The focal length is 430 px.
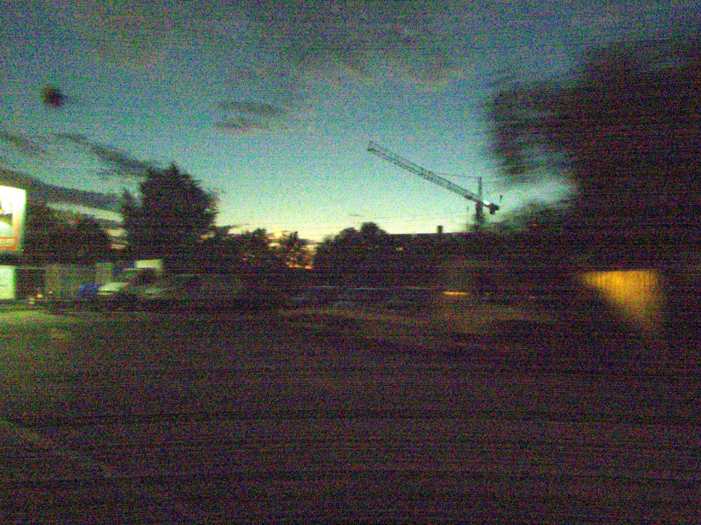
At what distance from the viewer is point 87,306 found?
18.5 meters

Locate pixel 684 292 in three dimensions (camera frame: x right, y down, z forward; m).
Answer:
(10.46, 0.91, 12.81)

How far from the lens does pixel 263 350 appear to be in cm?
1013

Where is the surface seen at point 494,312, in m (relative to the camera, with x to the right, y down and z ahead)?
(2.93, 0.98, 8.53)

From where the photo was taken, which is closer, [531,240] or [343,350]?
[343,350]

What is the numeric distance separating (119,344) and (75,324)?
5.78 meters

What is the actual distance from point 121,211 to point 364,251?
68.8 feet

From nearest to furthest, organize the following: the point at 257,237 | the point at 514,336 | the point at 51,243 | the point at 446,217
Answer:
the point at 514,336, the point at 446,217, the point at 51,243, the point at 257,237

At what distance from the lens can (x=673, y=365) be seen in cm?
872

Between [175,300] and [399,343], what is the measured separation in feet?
48.2

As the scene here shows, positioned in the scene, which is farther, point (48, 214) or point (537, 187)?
point (48, 214)

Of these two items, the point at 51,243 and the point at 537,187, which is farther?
the point at 51,243

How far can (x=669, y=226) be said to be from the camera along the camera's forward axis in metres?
8.34

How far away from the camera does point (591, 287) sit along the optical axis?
37.2ft

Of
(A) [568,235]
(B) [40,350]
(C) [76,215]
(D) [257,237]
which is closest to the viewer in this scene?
(B) [40,350]

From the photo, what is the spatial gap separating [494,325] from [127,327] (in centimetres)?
1163

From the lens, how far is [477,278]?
34.9 feet

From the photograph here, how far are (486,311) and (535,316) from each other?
951 mm

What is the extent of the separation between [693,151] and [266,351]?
872 cm

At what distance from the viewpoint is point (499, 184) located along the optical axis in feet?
34.9

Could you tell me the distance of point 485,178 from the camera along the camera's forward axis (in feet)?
32.4

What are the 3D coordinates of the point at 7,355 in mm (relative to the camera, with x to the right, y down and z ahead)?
(-6968, 1822, 9226)

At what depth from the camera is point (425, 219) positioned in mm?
26632
